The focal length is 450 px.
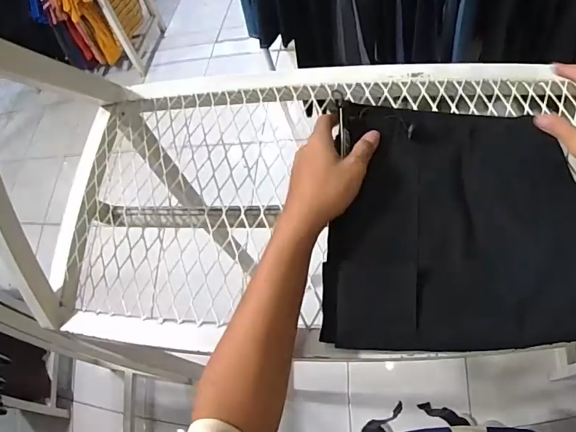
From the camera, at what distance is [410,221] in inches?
17.21

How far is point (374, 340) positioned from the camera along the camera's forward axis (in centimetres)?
40.5

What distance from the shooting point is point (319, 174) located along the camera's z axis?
42.1 cm

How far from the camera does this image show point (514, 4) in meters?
1.128

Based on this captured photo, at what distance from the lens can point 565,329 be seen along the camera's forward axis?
36.8 centimetres

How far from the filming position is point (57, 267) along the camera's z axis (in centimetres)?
57.7

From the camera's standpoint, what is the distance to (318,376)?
4.812 ft

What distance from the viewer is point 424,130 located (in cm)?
48.5

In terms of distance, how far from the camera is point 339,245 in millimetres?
444
